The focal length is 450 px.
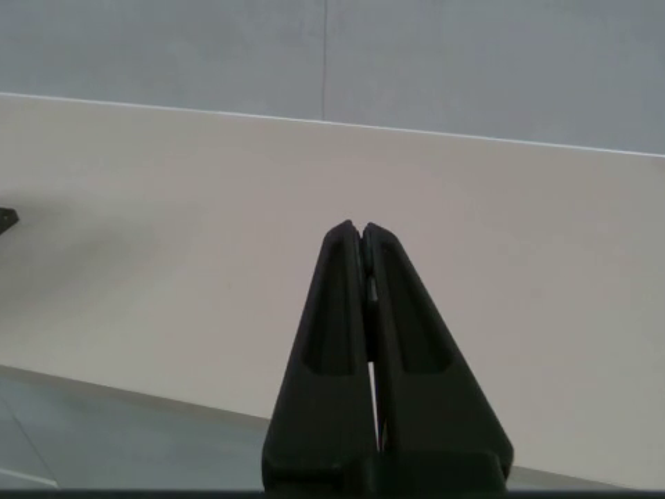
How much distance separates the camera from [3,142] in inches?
25.25

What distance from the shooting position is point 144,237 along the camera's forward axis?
1.580 feet

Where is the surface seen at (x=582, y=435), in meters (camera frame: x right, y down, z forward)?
(0.177, 0.132, 0.317)

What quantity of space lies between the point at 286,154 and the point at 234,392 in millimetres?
387

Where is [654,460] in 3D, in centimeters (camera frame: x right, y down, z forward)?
(22.0, 14.4, 30.6)

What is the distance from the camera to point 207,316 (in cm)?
39.7

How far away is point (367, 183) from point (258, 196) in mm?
141

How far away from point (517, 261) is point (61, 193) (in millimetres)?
532

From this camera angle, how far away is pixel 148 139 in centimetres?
66.1

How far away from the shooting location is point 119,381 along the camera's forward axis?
34.3cm

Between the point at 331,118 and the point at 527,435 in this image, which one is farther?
the point at 331,118

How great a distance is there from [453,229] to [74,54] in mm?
732

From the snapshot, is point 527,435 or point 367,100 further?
point 367,100

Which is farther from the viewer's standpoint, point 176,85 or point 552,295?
point 176,85

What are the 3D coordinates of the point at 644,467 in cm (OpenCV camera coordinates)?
(21.0, 14.7, 30.1)

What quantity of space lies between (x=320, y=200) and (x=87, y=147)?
1.163 ft

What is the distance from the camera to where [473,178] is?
60.1cm

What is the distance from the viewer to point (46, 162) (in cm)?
59.7

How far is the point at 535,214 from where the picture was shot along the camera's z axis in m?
0.536

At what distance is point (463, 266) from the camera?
45.4cm

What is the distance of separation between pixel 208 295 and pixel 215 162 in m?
0.258

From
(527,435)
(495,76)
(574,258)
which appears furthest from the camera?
(495,76)

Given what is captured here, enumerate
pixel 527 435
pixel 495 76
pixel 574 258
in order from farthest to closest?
pixel 495 76, pixel 574 258, pixel 527 435
